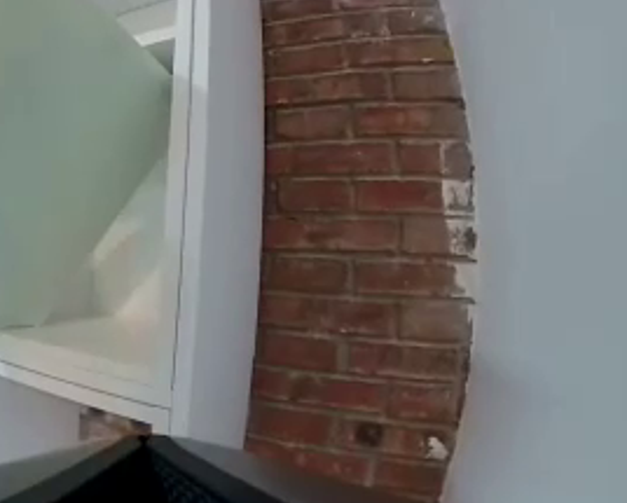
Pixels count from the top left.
Which one is less deep in the scene, the point at (265, 97) or the point at (260, 99)?
the point at (260, 99)
Which is closer to where the photo was taken from, the point at (12, 492) or the point at (181, 359)?
the point at (12, 492)
What's the range from the camera to the point at (134, 148)? (Unit: centimeters)
28.6 centimetres
Give me the depth of the point at (471, 338). (Unit: centimeters)
53.6 centimetres
Let me know the depth of the point at (235, 26). (Unit: centimeters)
35.9 centimetres
Estimate the true distance between the point at (471, 338) and the point at (260, 99). (Unit: centimeters)
44.9 centimetres
